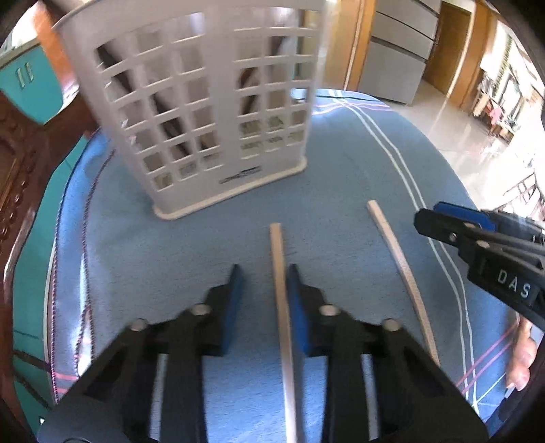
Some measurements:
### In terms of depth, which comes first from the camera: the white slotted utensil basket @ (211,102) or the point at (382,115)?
white slotted utensil basket @ (211,102)

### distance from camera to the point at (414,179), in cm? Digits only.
15.0

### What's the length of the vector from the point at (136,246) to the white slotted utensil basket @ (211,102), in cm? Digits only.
10.3

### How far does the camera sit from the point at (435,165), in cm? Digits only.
15.8

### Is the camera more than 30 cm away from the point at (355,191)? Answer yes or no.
No

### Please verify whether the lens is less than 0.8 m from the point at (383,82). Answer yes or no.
No

